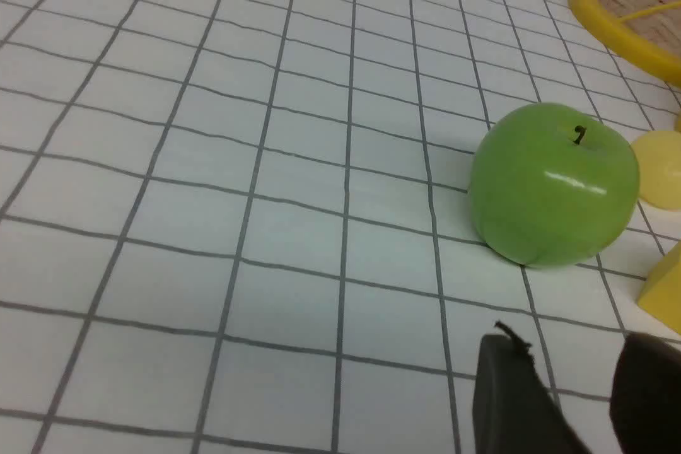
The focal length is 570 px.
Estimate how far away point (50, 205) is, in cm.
23.6
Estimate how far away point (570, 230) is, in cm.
25.8
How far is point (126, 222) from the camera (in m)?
0.241
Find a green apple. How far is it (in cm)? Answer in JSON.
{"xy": [553, 190], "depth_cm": 25.1}
